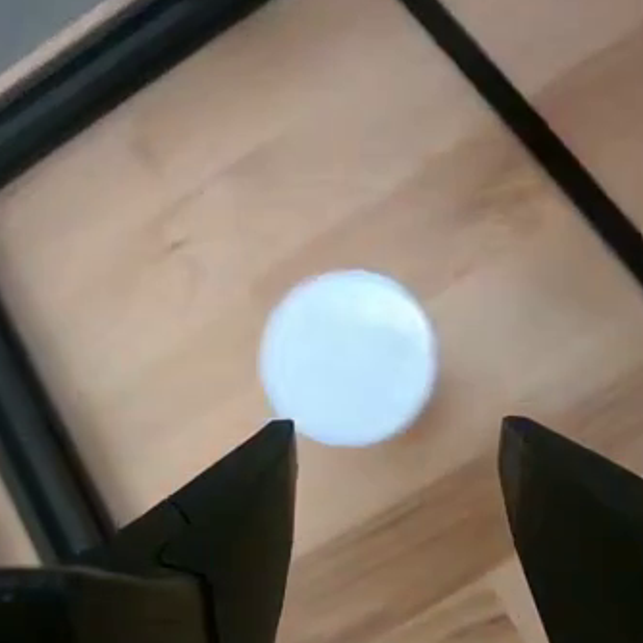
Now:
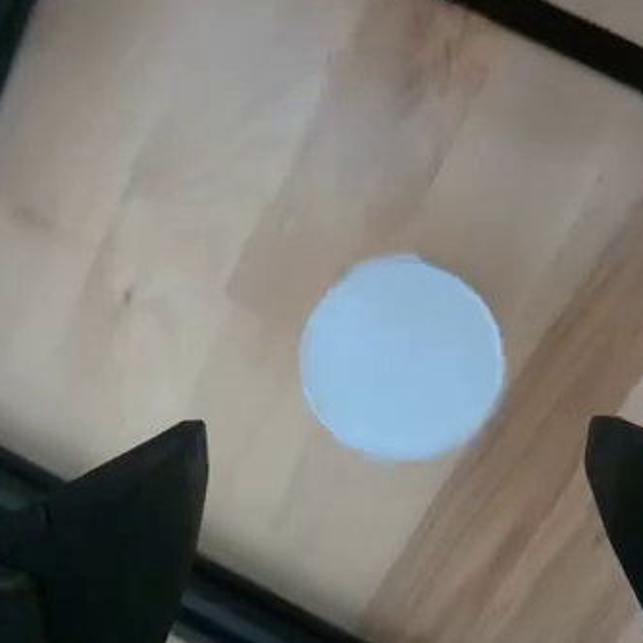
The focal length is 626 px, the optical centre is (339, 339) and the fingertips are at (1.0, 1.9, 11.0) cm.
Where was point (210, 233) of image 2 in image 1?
[264, 233]
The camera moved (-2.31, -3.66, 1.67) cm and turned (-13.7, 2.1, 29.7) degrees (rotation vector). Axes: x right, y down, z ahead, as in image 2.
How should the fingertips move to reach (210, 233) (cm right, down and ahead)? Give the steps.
In image 1: (264, 233)
Lens distortion: small
With the camera's turn undone = (264, 233) rotated by (13.7, -2.1, -29.7) degrees = (151, 138)
Disparity in y = 138 − 233 = -95 px
Pixels from centre = 138 − 339 = -201 px
Depth = (focal length × move down − pixels from centre × move ahead) / disparity = (626 × (-3.66) − (-201) × 1.67) / (-95) = (-2291.16 − (-335.67)) / (-95) = -1955.49 / (-95) = 20.6 cm
Right of the camera = (x − centre x) × depth / focal length = (210 − 339) × 20.6 / 626 = -4.2 cm
Down from the camera = (y − centre y) × depth / focal length = (233 − 339) × 20.6 / 626 = -3.5 cm
From the fingertips = (right, down, depth) − fingertips = (-4.2, -3.5, 20.6) − (1.0, 1.9, 11.0) = (-5.2, -5.4, 9.6) cm
Would the fingertips close on that exact spot? no
